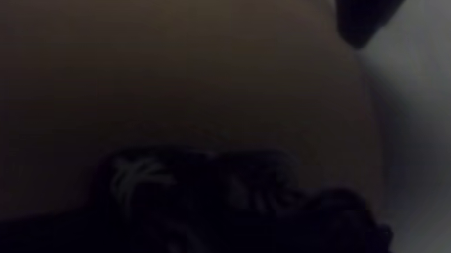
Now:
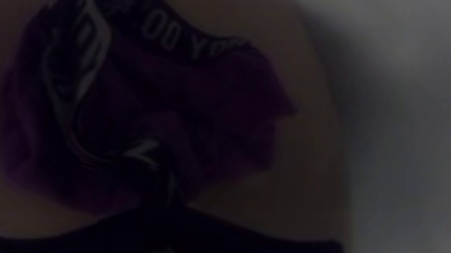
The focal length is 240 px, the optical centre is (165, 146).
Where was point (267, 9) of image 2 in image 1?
[338, 71]
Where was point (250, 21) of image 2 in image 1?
[326, 94]
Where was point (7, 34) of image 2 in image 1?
[60, 129]
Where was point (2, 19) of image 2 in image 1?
[51, 101]
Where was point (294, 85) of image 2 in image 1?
[355, 167]
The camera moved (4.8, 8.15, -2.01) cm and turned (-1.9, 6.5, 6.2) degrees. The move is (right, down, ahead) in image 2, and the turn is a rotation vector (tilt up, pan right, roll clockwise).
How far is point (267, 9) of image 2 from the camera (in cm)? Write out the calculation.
In image 1: (338, 71)
Lens distortion: too large to triangulate
Depth by eye ≈ 33.5 cm
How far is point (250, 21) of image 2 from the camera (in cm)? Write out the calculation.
In image 1: (326, 94)
Lens distortion: too large to triangulate
Depth by eye ≈ 29.1 cm
